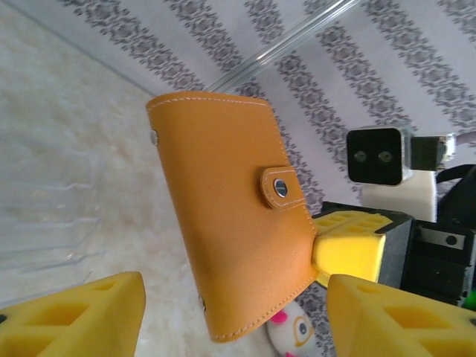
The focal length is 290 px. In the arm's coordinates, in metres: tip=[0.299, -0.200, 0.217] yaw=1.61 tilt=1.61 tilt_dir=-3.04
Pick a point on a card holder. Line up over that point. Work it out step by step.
Card holder: pixel (247, 226)
Where the gripper would land: below the image
Error right in the image ≈ 0.004 m
Error up in the image ≈ 0.041 m
Image right, in the arm's axes = (cos(yaw), sin(yaw)) = (cos(1.61), sin(1.61)) = (-0.039, 0.999)
Image up, in the arm's axes = (-sin(yaw), cos(yaw)) = (-0.999, -0.039)
Move = error right · image right + error up · image up = 0.004 · (-0.039, 0.999) + 0.041 · (-0.999, -0.039) = (-0.041, 0.002) m
New position = tip + move = (0.299, -0.200) + (-0.041, 0.002) = (0.258, -0.198) m
Length of the move = √((-0.041)² + 0.002²) = 0.041 m
Already lined up (within 0.02 m)? 0.041 ≥ 0.02, so no
